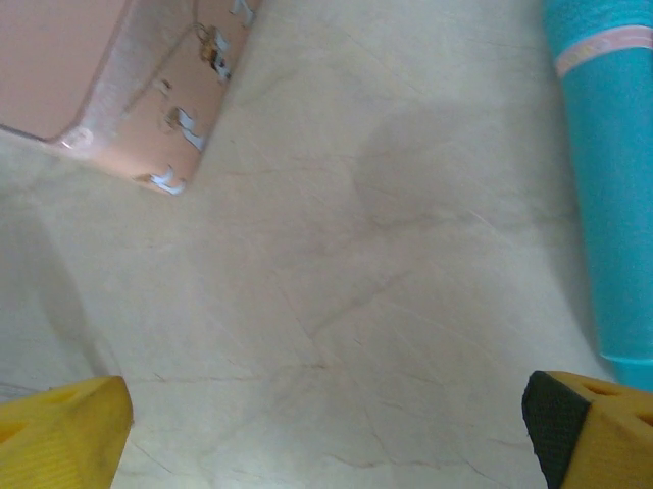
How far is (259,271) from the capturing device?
0.231 metres

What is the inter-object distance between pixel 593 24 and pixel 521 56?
0.144ft

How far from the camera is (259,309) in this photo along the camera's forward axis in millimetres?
227

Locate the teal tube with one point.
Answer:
[607, 183]

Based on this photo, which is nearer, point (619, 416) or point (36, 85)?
point (619, 416)

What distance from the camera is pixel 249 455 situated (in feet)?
0.710

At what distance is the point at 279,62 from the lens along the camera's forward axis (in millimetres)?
248

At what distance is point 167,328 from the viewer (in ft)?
0.782

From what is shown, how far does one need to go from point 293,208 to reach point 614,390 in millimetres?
178

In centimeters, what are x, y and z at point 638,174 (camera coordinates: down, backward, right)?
(-2.9, -16.4, 13.1)

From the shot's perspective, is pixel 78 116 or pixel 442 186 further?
pixel 442 186

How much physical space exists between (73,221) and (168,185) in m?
0.081

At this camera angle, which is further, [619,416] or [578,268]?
[578,268]

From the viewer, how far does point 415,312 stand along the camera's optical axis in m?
0.208

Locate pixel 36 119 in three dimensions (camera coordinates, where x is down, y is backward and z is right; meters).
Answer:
(-0.055, -0.173, -0.124)

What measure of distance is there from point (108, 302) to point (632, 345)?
27.5cm

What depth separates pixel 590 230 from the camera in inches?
7.12

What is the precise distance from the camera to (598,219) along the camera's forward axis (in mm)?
176
